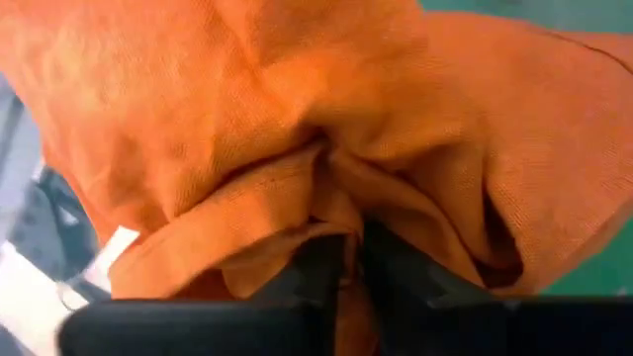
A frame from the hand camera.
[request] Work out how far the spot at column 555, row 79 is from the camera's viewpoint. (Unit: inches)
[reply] 3.5 inches
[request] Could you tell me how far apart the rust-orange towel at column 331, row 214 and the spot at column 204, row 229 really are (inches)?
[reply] 1.3 inches
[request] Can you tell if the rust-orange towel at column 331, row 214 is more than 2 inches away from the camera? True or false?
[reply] True
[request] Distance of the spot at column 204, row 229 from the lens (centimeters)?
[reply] 8.1 centimeters
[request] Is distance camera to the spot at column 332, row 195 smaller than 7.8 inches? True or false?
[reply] True
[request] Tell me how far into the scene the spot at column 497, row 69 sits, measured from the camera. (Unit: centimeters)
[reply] 8.9 centimeters
